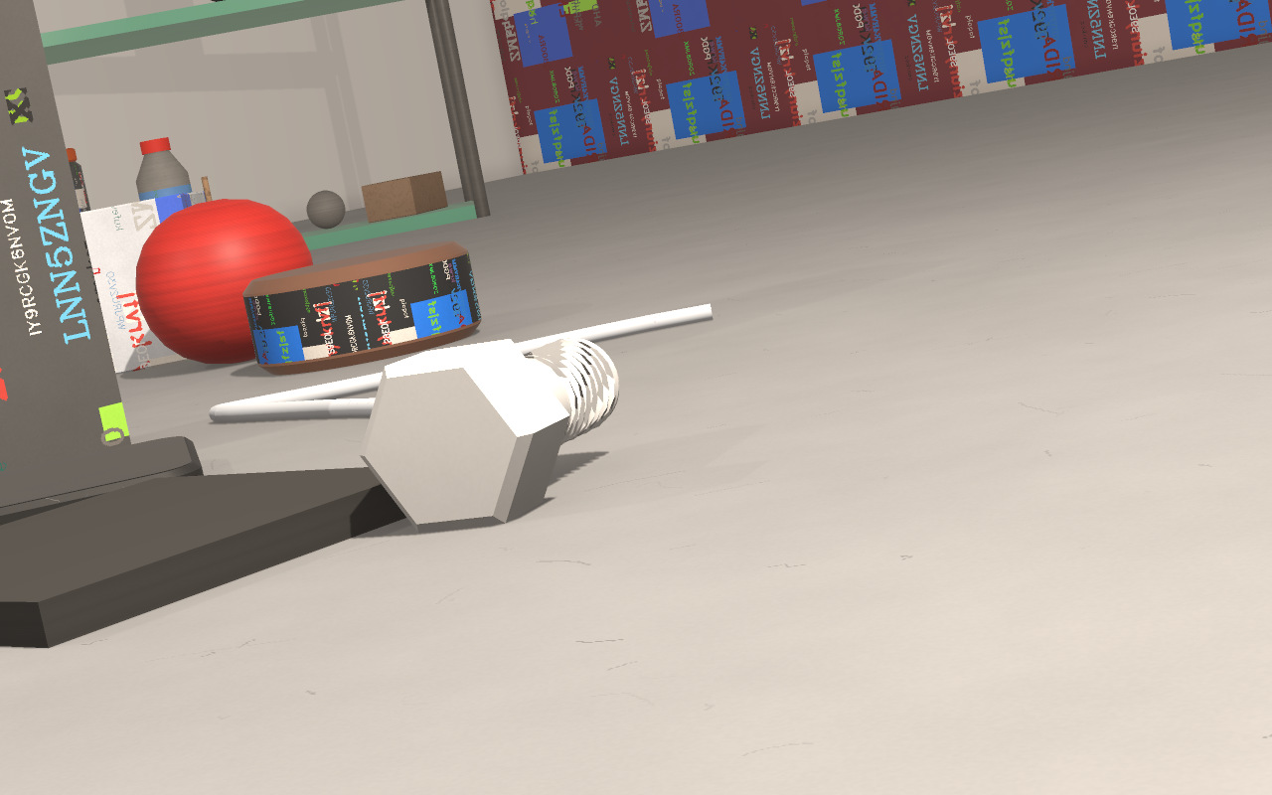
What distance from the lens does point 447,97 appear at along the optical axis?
2.38 meters

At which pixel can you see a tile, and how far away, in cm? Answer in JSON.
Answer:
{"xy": [170, 545], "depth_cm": 37.1}

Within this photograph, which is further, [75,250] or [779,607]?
[75,250]

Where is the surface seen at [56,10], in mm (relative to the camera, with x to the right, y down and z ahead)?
(-1039, -694, 3737)

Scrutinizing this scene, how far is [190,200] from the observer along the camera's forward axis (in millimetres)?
952

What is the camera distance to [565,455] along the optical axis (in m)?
0.44

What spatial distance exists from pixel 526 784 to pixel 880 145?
1.86m

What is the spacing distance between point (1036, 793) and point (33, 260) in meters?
0.46

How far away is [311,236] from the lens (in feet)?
7.08

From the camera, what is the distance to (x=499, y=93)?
15.241ft

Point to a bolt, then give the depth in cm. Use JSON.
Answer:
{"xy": [482, 426], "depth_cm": 37.0}

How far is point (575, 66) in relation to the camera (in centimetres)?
453.3

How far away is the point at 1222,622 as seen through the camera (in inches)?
9.06

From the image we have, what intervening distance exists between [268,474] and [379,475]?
6.7 centimetres

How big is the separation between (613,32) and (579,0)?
0.11 m

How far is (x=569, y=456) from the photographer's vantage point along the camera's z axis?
0.44 metres

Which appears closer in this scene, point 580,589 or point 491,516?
point 580,589

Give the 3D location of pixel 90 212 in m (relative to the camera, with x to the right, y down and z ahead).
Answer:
(-0.238, -0.081, 0.909)
